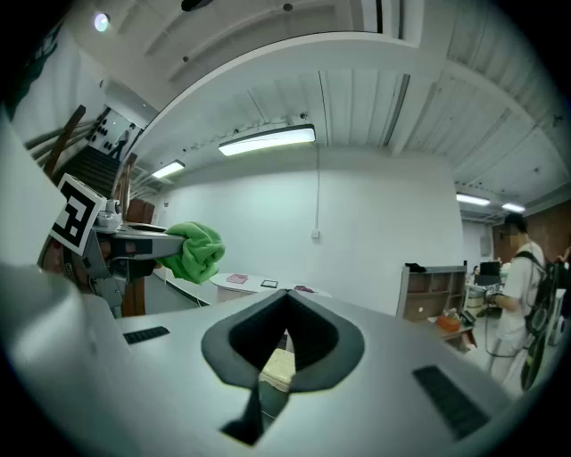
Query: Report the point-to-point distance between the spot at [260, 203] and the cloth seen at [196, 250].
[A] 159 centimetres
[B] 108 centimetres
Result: A
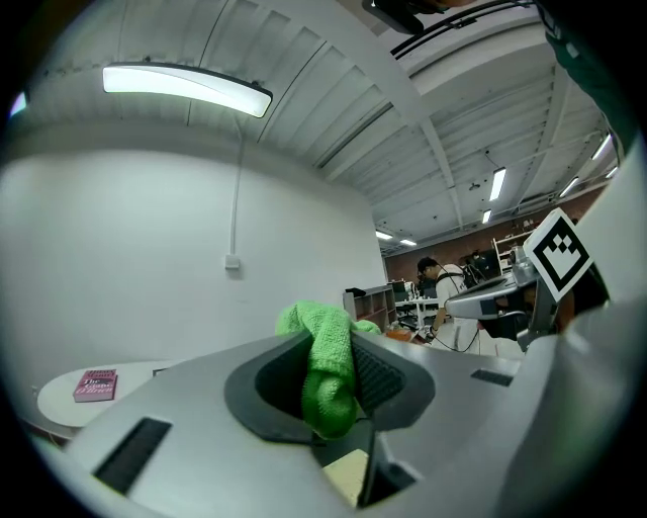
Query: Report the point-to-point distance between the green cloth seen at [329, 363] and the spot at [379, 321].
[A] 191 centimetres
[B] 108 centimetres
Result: A
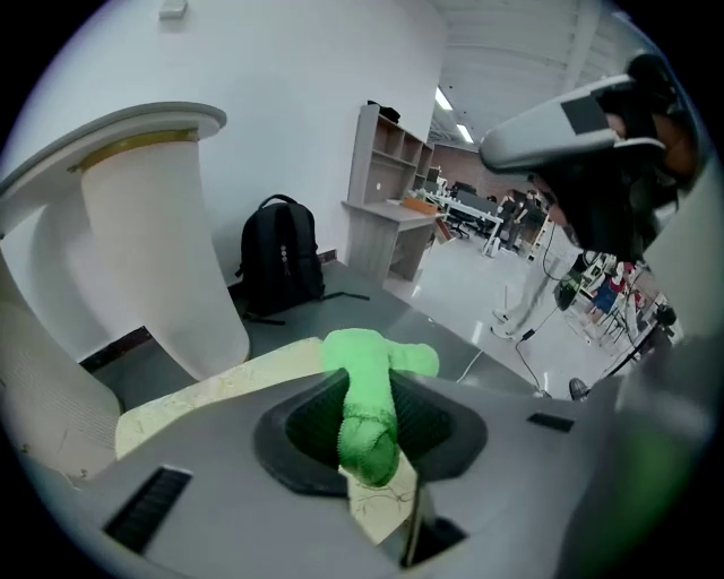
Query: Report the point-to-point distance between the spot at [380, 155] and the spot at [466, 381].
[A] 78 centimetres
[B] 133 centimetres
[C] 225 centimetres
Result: B
